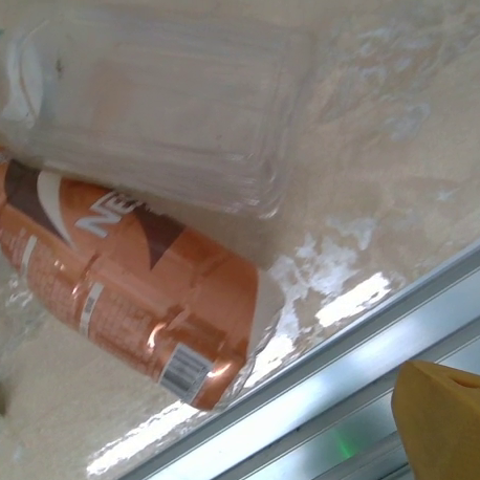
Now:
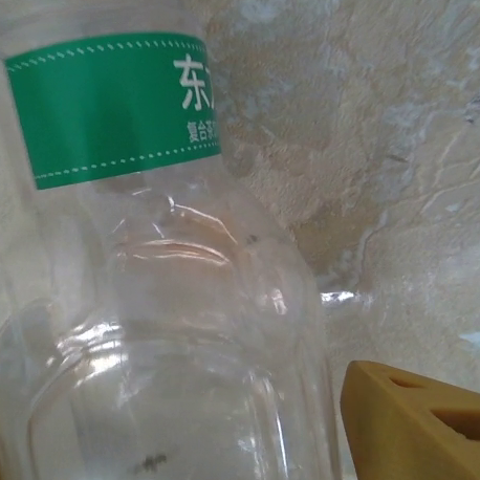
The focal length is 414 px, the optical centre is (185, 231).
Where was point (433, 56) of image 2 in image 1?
out of view
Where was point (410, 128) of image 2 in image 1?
out of view
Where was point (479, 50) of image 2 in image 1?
out of view
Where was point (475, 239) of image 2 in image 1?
out of view
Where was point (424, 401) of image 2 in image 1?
on the gripper
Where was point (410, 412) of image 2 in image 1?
on the gripper
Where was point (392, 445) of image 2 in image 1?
on the gripper
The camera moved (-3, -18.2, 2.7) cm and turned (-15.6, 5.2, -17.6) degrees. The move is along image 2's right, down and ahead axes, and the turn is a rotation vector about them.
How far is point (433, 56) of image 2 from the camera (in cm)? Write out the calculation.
Match in image 1: out of view, so can't triangulate
Depth ≈ 8.8 cm
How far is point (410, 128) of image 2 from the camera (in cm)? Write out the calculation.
Match in image 1: out of view, so can't triangulate
Depth ≈ 9.4 cm
